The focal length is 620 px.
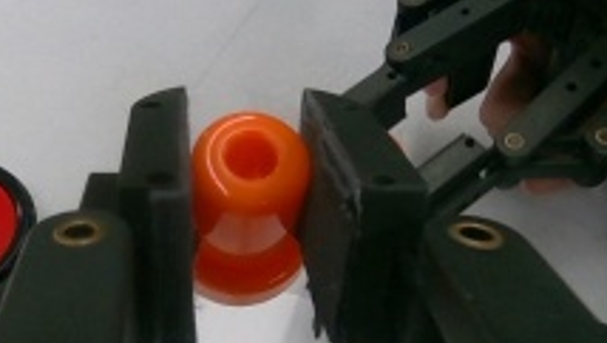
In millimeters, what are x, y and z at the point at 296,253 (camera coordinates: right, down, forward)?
(-2, 14, 105)

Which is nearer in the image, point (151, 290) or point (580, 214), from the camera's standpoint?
point (151, 290)

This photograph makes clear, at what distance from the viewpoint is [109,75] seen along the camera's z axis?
0.940 feet

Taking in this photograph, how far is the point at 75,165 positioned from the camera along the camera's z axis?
24.3 centimetres

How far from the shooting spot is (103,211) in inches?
2.92

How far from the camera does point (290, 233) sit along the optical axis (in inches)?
4.09

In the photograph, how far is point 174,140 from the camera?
0.286 ft

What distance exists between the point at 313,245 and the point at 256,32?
25.8 centimetres

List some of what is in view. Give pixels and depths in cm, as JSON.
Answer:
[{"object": "knob-shaped handle", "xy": [248, 208], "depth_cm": 9.6}]

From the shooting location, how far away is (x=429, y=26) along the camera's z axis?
0.204 m

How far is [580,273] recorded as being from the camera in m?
0.273

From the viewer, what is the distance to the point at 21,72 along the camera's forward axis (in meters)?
0.274

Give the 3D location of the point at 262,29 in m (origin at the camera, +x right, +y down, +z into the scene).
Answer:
(-0.024, -0.077, 0.342)

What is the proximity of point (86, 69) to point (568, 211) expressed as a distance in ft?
0.760

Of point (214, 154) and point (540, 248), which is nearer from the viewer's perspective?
point (214, 154)

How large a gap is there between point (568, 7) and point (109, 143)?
0.175 metres

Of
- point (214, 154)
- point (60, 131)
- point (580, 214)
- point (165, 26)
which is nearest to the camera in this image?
point (214, 154)

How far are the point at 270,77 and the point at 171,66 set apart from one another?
5.0 cm
